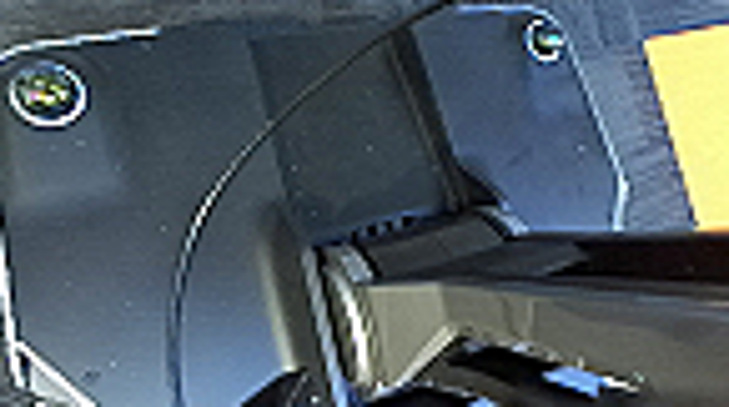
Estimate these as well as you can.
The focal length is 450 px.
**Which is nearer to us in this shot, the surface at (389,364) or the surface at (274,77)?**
That's the surface at (389,364).

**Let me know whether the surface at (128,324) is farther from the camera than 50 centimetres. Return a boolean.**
False

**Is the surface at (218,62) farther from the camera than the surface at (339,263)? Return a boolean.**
True

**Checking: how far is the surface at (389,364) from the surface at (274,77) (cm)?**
About 33.2 centimetres.

